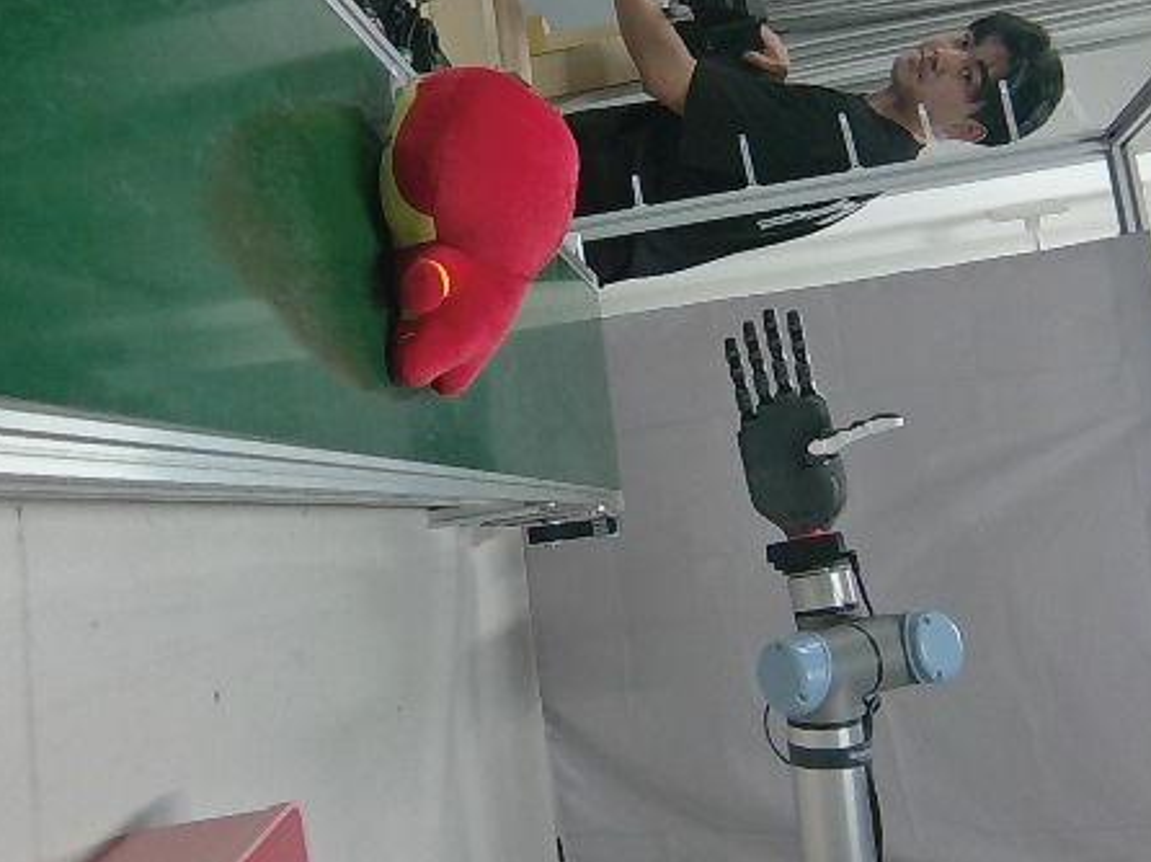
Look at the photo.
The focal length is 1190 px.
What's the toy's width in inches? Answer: 4.4
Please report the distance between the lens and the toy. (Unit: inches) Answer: 26.6
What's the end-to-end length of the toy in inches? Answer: 7.3
